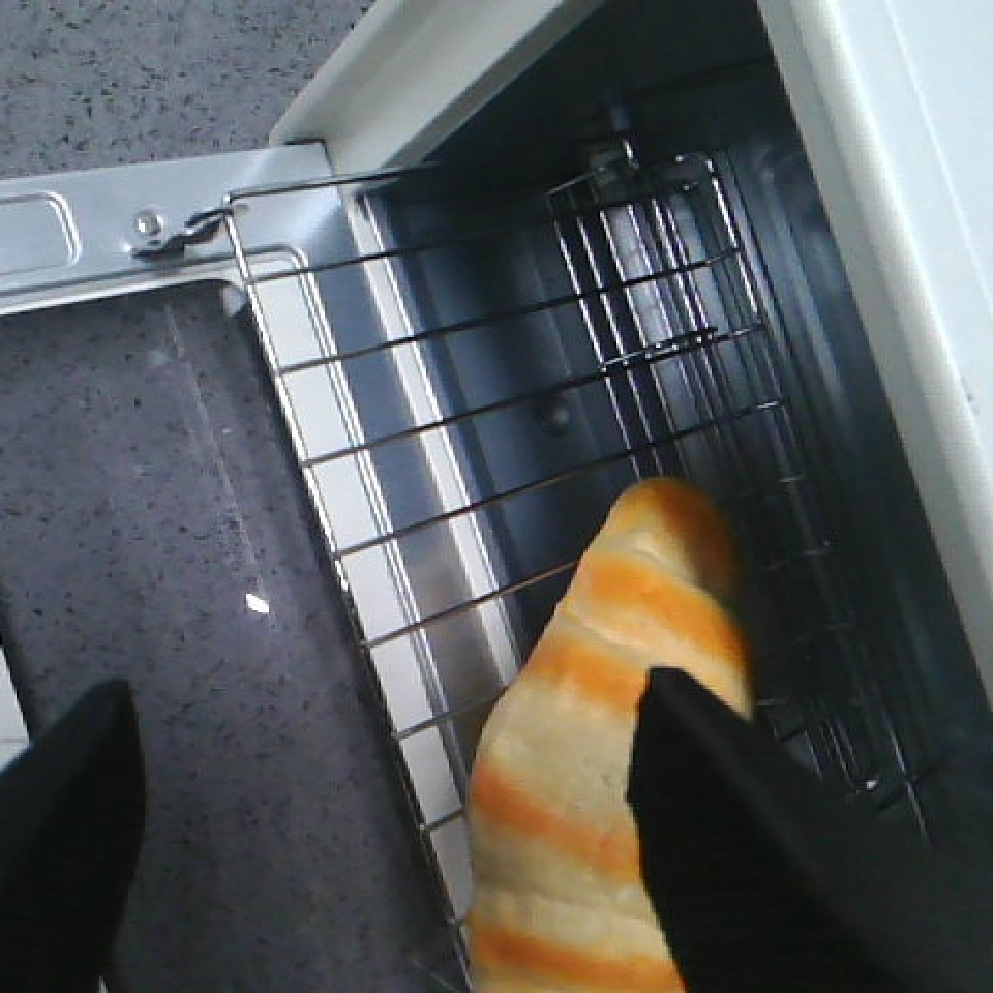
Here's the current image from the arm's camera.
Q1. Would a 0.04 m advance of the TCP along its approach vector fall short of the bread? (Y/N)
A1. Y

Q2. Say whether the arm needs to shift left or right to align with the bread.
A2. right

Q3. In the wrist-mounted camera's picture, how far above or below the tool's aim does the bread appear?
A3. 0.094 m down

